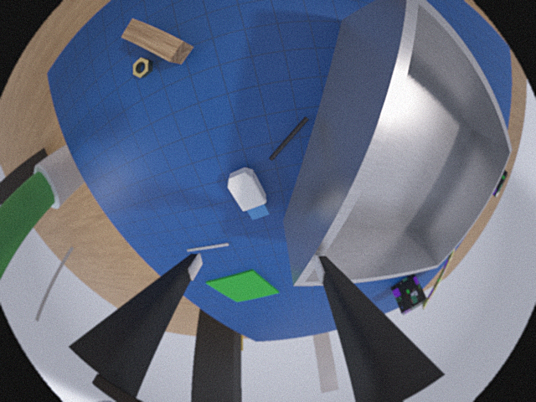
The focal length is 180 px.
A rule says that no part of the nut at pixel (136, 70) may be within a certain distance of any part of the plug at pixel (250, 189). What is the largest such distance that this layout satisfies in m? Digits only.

0.122

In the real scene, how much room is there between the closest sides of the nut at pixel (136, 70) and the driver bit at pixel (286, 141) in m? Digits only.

0.133

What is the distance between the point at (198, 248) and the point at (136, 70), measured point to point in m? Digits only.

0.219

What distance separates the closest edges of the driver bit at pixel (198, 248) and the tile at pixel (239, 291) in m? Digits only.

0.066

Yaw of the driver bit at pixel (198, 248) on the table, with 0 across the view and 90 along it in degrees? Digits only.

14

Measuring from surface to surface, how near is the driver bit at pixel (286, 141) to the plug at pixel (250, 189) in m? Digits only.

0.018

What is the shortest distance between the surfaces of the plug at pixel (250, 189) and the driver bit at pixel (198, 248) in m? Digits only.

0.062

